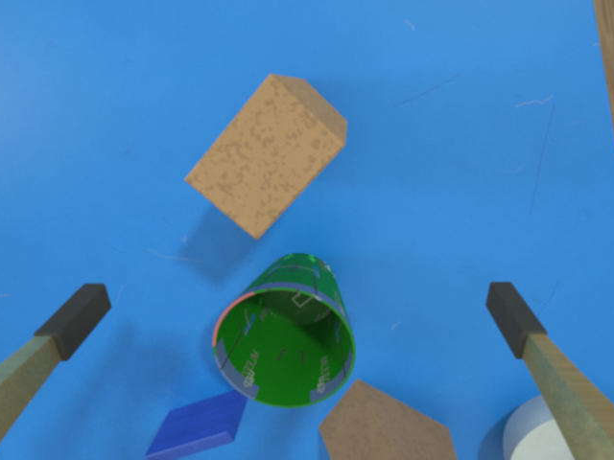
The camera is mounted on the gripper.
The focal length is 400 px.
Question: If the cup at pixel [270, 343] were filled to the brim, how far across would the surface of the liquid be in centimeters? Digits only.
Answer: 5.5

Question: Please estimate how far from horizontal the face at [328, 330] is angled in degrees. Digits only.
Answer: 80

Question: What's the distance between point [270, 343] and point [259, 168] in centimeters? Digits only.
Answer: 11.4

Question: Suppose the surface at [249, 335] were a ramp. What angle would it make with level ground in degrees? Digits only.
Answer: 80

